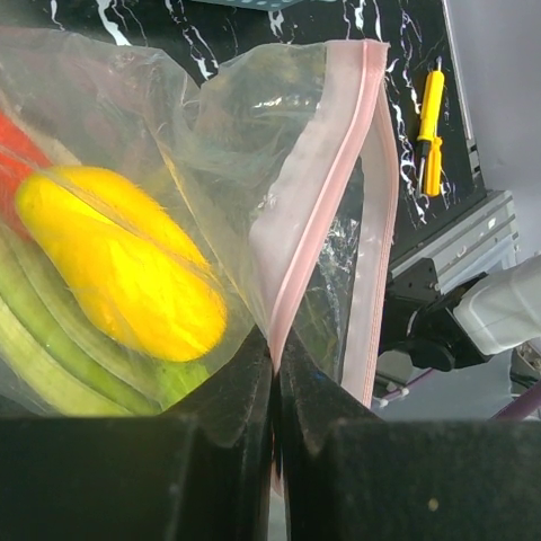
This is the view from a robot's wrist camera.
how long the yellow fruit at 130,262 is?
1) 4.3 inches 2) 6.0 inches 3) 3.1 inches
1
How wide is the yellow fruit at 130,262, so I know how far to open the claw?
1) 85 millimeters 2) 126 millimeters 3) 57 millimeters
3
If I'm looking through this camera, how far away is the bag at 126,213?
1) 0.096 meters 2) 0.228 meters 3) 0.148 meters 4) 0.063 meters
2
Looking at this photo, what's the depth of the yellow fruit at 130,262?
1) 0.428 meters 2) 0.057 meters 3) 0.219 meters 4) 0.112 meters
3
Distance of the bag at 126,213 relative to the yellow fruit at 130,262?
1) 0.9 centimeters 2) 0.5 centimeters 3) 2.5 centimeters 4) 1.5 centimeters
3
